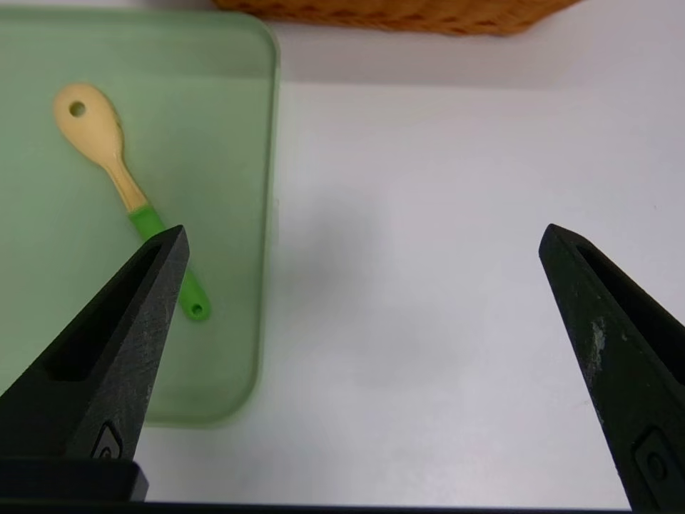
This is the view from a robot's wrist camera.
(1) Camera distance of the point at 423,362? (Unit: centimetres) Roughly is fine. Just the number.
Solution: 28
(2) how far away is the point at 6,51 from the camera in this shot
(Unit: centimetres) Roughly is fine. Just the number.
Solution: 31
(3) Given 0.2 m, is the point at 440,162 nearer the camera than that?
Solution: No.
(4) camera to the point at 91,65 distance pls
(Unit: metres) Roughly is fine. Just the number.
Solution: 0.31
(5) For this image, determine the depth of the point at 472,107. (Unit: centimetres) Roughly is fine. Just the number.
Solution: 32
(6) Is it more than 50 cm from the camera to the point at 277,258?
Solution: No.
